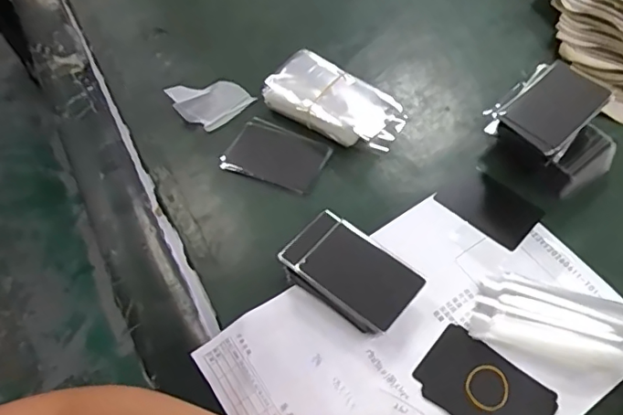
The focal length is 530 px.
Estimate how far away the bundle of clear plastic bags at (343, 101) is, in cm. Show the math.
Edge pixels: (276, 71), (395, 139)
True size ≈ 13.2 cm
Apparent size = √((395 - 276)² + (139 - 71)²) = 137 px
Depth = focal length · true size / apparent size = 530 · 13.2 / 137 = 51.1 cm
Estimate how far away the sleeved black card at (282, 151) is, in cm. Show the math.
Edge pixels: (231, 143), (318, 177)
True size ≈ 8.8 cm
Apparent size = √((318 - 231)² + (177 - 143)²) = 93 px
Depth = focal length · true size / apparent size = 530 · 8.8 / 93 = 50.2 cm
